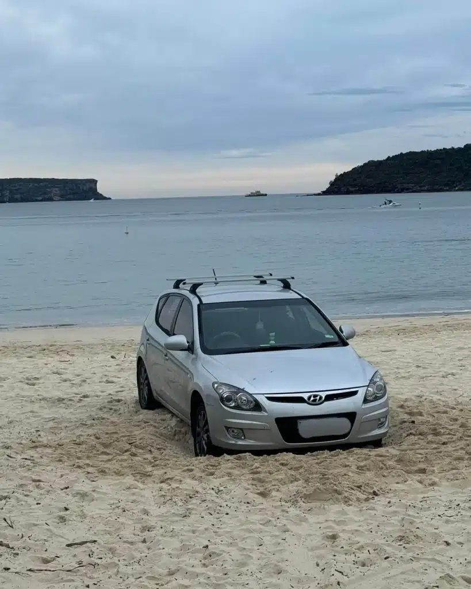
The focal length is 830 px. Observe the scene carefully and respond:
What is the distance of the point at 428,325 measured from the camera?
1809 centimetres

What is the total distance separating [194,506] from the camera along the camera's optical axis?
5.98 meters

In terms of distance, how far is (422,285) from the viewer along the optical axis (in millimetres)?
31172

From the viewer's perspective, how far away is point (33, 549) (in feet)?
17.2

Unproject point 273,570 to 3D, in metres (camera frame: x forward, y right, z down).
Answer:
(4.88, 0.22, 1.62)

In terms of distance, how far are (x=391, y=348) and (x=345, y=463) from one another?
7931 mm

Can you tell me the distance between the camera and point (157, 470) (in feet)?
22.8

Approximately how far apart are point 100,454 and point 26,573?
2.72 metres

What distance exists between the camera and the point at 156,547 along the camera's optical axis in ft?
17.3

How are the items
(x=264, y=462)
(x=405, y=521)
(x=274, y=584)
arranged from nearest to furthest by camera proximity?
(x=274, y=584), (x=405, y=521), (x=264, y=462)

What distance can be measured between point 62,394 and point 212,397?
4252mm

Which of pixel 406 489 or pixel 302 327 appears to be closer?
pixel 406 489

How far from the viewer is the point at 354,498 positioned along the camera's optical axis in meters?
6.02

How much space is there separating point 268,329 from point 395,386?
3.14 metres

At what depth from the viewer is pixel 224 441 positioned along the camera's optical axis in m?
7.06

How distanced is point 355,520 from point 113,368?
7.97 m

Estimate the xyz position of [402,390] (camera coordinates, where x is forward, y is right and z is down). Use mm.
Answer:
(10328, 2072, 1190)

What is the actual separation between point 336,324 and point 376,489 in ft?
44.7

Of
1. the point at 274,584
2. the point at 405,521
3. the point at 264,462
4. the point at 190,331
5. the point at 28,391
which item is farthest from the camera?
the point at 28,391

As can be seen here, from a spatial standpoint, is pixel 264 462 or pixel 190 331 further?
pixel 190 331

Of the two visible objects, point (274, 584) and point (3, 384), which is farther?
point (3, 384)

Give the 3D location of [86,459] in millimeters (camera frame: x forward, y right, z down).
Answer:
(7402, -1326, 1472)

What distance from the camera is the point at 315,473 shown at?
6.47 meters
